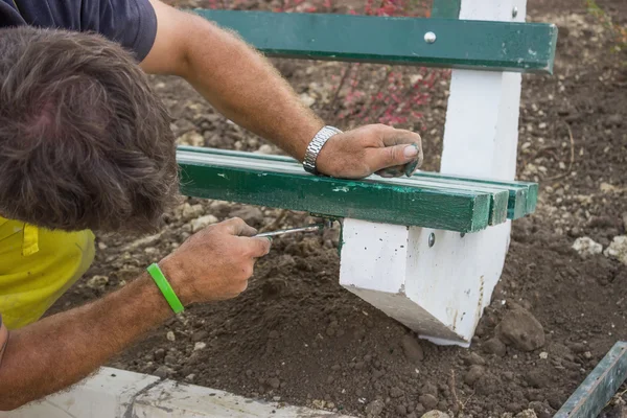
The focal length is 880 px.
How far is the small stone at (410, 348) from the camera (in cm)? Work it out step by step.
Edges: (403, 336), (419, 361)
Real size ~ 8.5 cm
Size in the image = sqrt((419 - 403)**2 + (361 - 336)**2) = 30 px
Distance from the camera = focal length * real size / size in the image = 880 * 8.5 / 30 = 249.3 cm
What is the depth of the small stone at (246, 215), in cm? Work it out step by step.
Edges: (231, 211), (261, 223)
Real size ~ 12.0 cm
Size in the image = sqrt((261 - 231)**2 + (223 - 211)**2) = 32 px
Distance from the camera = focal length * real size / size in the image = 880 * 12.0 / 32 = 330.0 cm
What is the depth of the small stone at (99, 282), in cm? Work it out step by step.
Edges: (87, 281), (108, 282)
Real size ~ 7.3 cm
Size in the image = sqrt((108 - 87)**2 + (282 - 281)**2) = 21 px
Distance from the camera = focal length * real size / size in the image = 880 * 7.3 / 21 = 305.9 cm
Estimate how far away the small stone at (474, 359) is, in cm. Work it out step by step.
Edges: (463, 360), (484, 360)
Real size ~ 5.9 cm
Size in the image = 484 - 463 = 21 px
Distance from the camera = focal length * real size / size in the image = 880 * 5.9 / 21 = 247.2 cm
